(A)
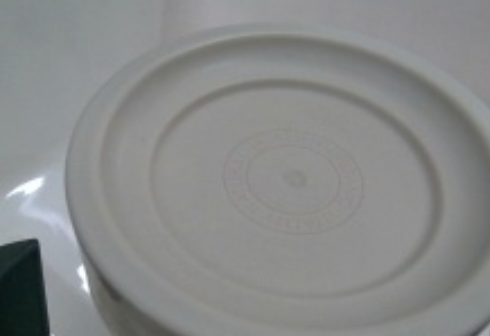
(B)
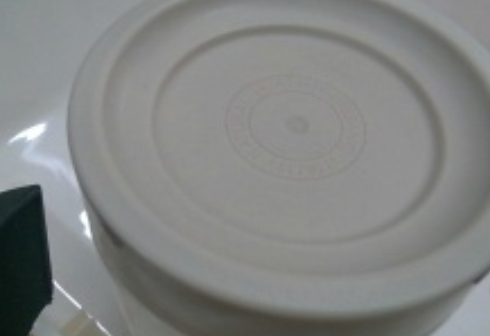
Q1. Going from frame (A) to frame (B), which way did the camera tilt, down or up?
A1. down

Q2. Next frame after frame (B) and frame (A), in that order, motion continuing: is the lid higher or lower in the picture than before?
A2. lower

